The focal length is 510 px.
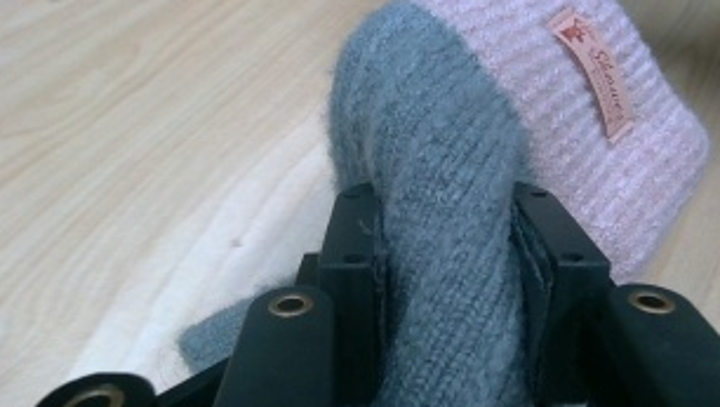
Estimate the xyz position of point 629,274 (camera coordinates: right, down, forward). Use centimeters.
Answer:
(6.6, 1.7, 11.9)

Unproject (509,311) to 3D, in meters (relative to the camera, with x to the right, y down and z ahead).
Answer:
(0.026, 0.019, 0.084)

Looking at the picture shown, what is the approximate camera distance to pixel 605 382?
0.067 meters

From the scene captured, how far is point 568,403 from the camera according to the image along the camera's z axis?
8.0 centimetres

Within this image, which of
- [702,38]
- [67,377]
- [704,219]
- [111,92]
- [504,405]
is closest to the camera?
[504,405]

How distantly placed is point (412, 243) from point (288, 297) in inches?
0.93

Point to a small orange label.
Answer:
(594, 71)

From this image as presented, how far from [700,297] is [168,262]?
21.9cm

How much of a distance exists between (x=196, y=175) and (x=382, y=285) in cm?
16.8

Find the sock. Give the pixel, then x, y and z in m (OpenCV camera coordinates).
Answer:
(443, 259), at (0.014, 0.010, 0.086)

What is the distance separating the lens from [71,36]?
0.283m

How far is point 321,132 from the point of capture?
0.247 meters

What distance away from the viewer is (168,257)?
0.212 metres

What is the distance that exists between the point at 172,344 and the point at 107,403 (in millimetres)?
138

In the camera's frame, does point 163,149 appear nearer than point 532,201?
No

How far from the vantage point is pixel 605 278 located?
0.244 ft

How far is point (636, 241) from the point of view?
121mm

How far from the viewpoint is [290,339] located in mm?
68

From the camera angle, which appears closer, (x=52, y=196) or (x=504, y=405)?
(x=504, y=405)
